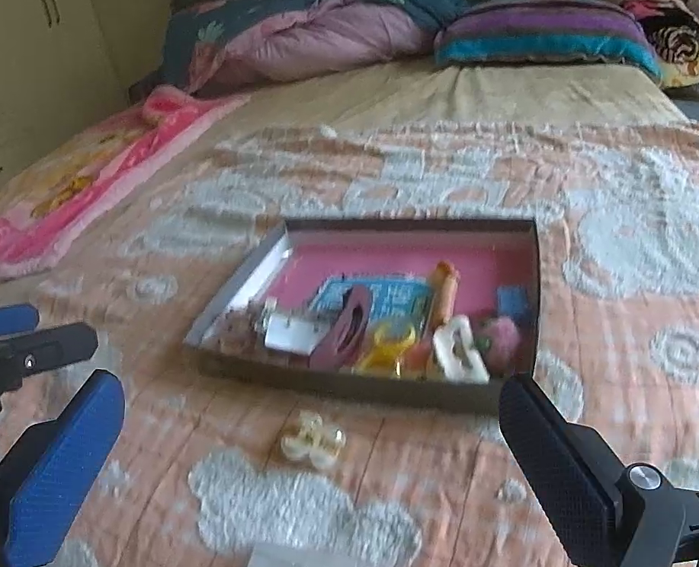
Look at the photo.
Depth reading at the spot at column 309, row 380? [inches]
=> 14.6 inches
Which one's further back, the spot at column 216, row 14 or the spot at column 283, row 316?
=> the spot at column 216, row 14
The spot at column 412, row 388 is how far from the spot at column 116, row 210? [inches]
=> 28.5 inches
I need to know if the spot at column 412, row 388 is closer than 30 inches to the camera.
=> yes
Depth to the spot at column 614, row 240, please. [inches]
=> 18.3 inches
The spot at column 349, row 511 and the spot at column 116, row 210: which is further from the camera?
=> the spot at column 116, row 210
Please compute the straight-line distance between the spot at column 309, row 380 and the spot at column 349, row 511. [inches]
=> 4.5 inches
